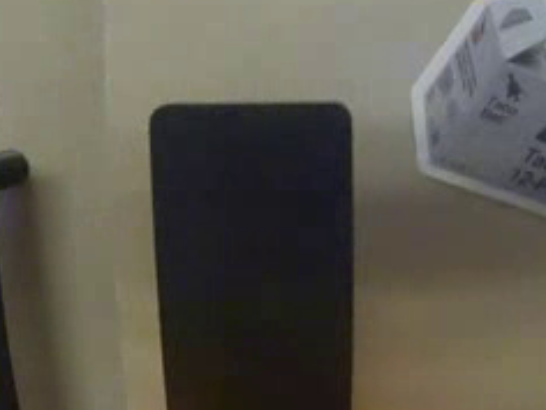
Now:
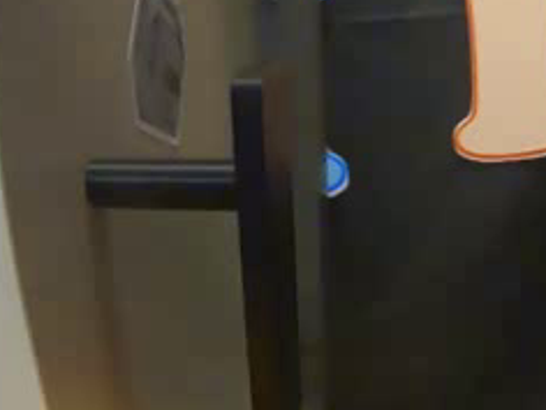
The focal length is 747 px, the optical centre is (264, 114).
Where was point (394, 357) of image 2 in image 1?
out of view
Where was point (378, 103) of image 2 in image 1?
out of view
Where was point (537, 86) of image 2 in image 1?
out of view
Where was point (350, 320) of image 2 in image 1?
out of view
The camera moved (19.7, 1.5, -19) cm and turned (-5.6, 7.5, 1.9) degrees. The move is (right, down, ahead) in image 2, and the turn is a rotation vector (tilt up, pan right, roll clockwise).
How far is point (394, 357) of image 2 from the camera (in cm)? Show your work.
In image 1: out of view, so can't triangulate
Depth by eye ≈ 93.3 cm
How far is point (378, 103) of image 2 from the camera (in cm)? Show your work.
In image 1: out of view, so can't triangulate
Depth by eye ≈ 89.4 cm
